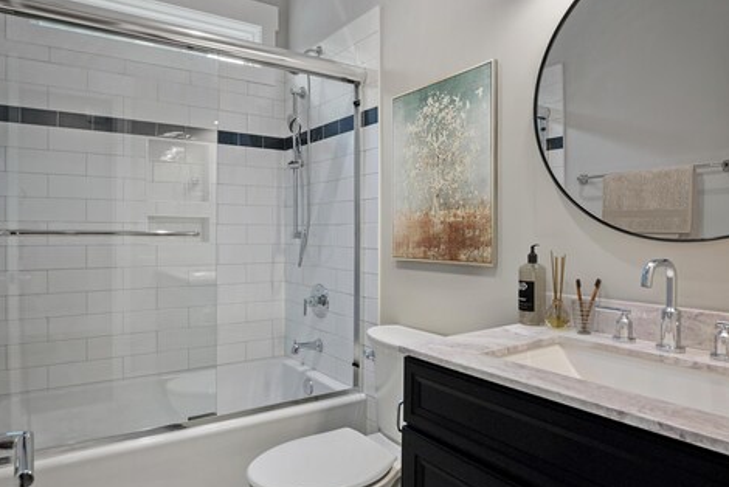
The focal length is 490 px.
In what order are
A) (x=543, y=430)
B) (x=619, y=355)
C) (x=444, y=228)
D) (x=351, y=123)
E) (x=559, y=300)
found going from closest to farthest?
(x=543, y=430), (x=619, y=355), (x=559, y=300), (x=444, y=228), (x=351, y=123)

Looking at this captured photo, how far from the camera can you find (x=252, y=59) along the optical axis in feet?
6.87

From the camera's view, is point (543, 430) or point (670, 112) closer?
point (543, 430)

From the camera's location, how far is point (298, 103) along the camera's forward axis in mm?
2662

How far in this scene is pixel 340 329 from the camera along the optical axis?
2.40 m

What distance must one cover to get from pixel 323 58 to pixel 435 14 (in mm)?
683

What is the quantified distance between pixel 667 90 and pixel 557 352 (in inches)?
27.9

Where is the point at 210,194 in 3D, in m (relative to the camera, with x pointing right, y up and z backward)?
(-0.74, 0.23, -2.26)

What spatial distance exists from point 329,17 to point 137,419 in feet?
6.93

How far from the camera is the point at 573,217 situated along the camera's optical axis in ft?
4.76

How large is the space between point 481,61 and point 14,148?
1.85 m

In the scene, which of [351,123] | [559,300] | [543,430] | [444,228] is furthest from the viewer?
[351,123]

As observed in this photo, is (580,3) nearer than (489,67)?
Yes

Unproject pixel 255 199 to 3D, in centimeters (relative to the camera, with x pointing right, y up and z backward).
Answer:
(-63, 25, -275)

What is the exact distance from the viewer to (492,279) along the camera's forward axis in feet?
5.51

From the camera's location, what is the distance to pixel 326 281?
2491 millimetres

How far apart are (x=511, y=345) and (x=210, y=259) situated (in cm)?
145

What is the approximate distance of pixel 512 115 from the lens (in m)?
1.61

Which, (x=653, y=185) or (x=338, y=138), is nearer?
(x=653, y=185)

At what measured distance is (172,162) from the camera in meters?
2.11

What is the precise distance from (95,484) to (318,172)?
1.69 m

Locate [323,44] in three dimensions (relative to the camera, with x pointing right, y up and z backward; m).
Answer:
(-0.22, 1.06, -2.56)

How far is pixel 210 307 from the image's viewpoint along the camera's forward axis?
2.20 m
